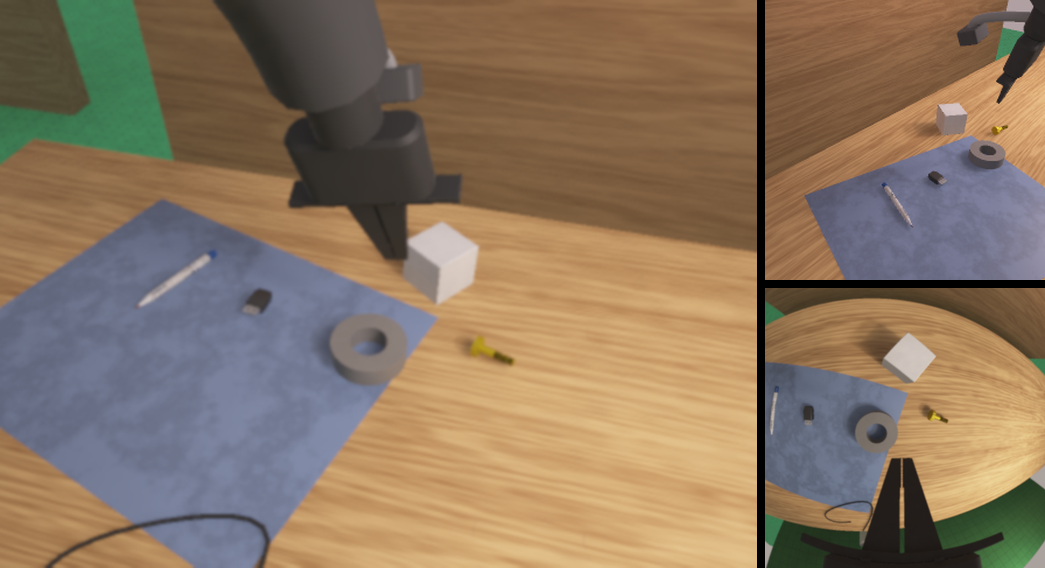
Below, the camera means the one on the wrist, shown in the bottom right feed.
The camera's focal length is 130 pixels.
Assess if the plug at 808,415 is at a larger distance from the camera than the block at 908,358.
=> Yes
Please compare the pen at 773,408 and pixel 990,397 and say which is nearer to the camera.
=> The pen at 773,408
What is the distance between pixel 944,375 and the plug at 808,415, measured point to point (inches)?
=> 9.4 inches
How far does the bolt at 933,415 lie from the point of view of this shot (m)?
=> 0.205 metres
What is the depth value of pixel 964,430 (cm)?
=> 25.0 centimetres
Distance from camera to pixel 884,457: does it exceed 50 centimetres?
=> No
